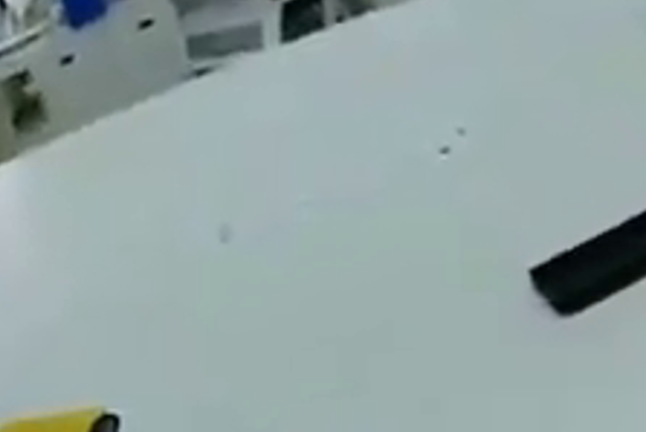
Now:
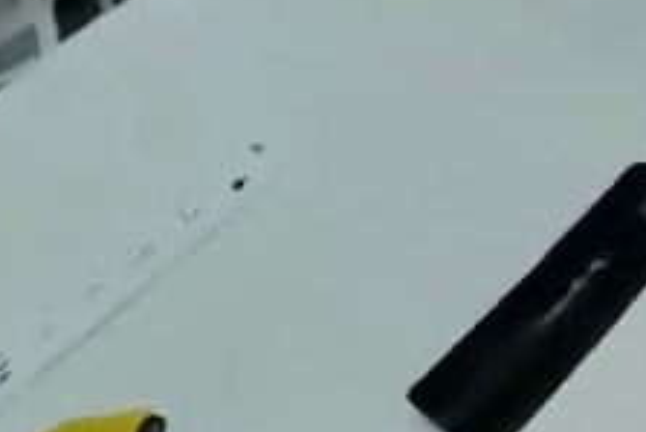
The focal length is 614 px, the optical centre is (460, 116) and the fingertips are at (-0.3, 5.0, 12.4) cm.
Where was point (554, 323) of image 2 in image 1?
[634, 252]
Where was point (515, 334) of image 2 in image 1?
[610, 253]
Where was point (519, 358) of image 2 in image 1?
[604, 272]
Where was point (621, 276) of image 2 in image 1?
out of view
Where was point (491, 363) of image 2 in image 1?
[581, 273]
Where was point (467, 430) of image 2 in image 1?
[559, 303]
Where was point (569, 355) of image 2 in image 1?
[639, 271]
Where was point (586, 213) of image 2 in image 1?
out of view
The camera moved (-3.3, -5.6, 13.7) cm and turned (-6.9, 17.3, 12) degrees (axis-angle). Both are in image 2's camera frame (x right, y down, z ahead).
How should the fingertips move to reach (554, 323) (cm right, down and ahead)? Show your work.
Same point in image 1: (634, 252)
Lens distortion: small
Corrected for the turn = (634, 252) rotated by (6.9, -17.3, -12) degrees = (459, 154)
Parallax in y = 154 - 323 = -169 px
Pixels from centre = 154 - 116 = 38 px
Depth = (focal length * move down - pixels from centre * move ahead) / parallax = (614 * (-5.6) - 38 * 13.7) / (-169) = (-3438.4 - 520.6) / (-169) = -3959 / (-169) = 23.4 cm
Right of the camera: about 3.8 cm
Down from the camera: about 8.3 cm
From the fingertips = (right, down, depth) - fingertips = (3.8, 8.3, 23.4) - (-0.3, 5.0, 12.4) = (4.1, 3.3, 11.0) cm
Would the fingertips close on that exact spot? no
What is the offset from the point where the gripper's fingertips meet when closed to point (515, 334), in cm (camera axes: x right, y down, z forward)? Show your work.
Same point in image 1: (610, 253)
Lens distortion: small
Corrected for the turn = (610, 253) rotated by (6.9, -17.3, -12) degrees = (438, 161)
Parallax in y = 161 - 334 = -173 px
Pixels from centre = 161 - 116 = 45 px
Depth = (focal length * move down - pixels from centre * move ahead) / parallax = (614 * (-5.6) - 45 * 13.7) / (-173) = (-3438.4 - 616.5) / (-173) = -4054.9 / (-173) = 23.4 cm
Right of the camera: about 2.2 cm
Down from the camera: about 8.8 cm
From the fingertips = (right, down, depth) - fingertips = (2.2, 8.8, 23.4) - (-0.3, 5.0, 12.4) = (2.5, 3.8, 11.0) cm
Would the fingertips close on that exact spot? no
